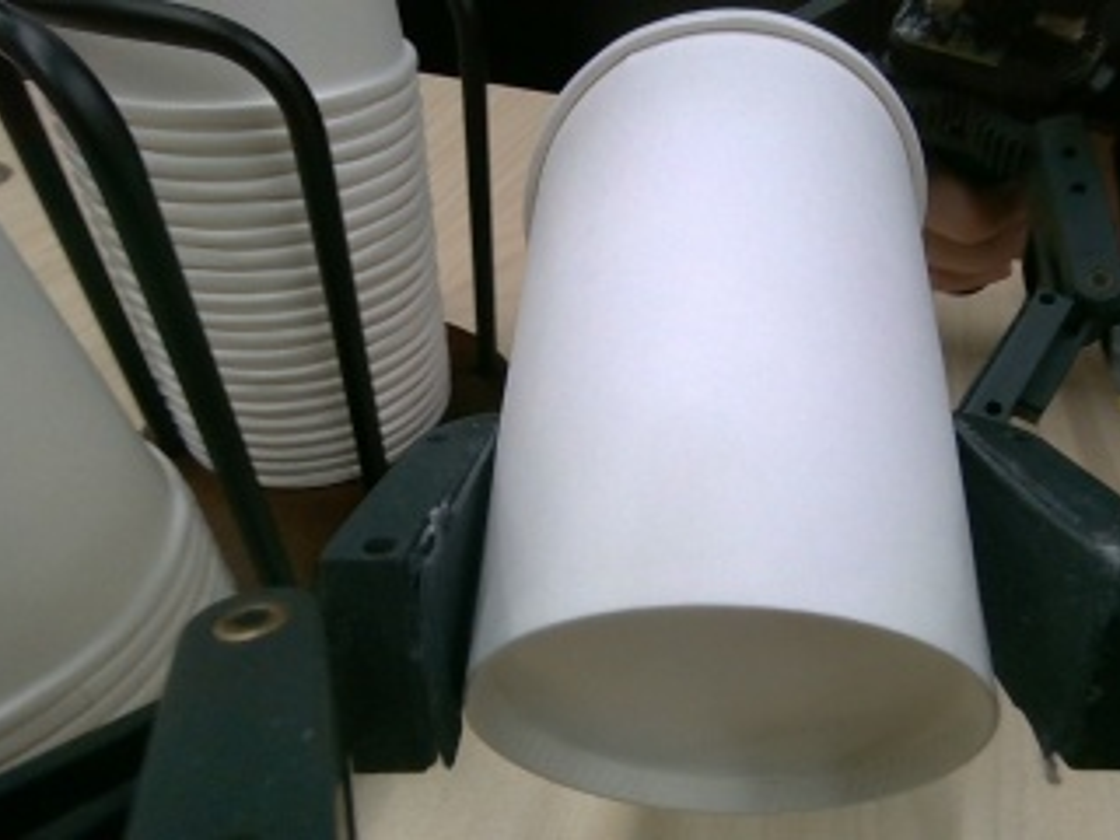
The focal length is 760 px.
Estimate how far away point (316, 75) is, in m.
0.15
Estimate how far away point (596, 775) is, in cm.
8.6
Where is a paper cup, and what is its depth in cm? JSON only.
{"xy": [733, 642], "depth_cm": 6.4}
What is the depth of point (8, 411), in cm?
10.0
